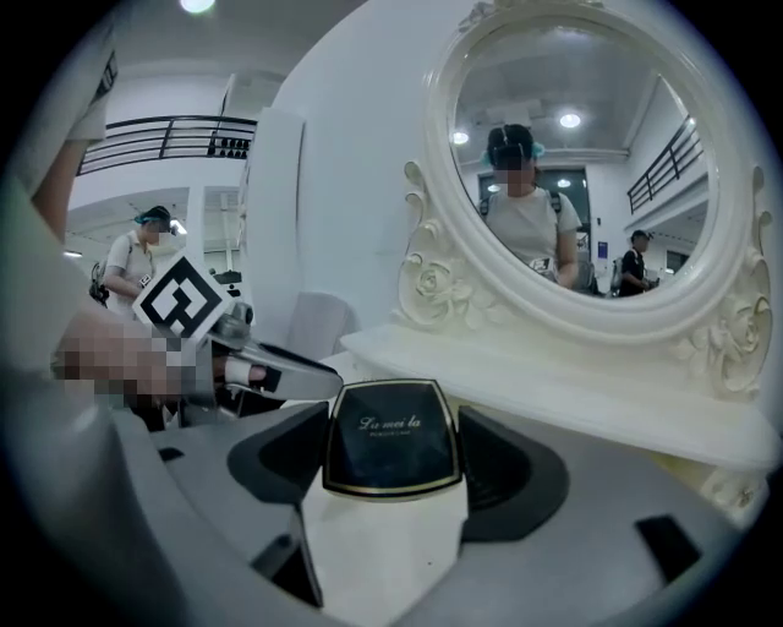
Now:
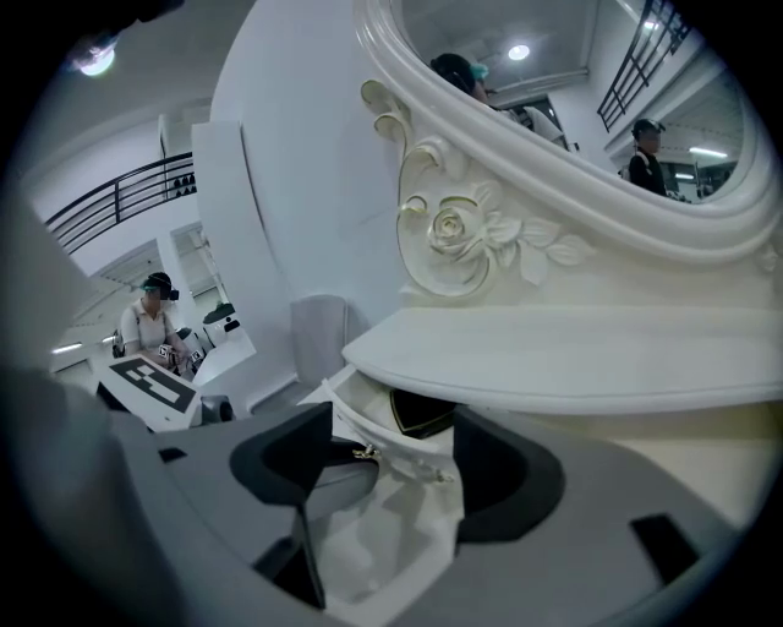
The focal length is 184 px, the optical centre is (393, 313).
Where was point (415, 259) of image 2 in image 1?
[406, 293]
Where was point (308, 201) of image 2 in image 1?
[343, 219]
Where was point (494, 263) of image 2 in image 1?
[452, 310]
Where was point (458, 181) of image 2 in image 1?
[444, 253]
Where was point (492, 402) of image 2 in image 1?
[415, 378]
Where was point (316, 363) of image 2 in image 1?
[307, 344]
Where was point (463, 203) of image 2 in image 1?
[441, 269]
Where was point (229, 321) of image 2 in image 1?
[232, 288]
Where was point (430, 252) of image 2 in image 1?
[415, 292]
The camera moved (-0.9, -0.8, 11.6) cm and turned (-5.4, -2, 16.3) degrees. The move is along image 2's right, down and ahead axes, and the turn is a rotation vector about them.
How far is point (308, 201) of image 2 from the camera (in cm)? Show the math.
Match in image 1: (343, 219)
Lens distortion: too large to triangulate
Depth by eye: about 41.3 cm
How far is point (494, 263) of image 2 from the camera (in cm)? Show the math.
Match in image 1: (452, 310)
Lens distortion: too large to triangulate
Depth by eye: about 17.9 cm
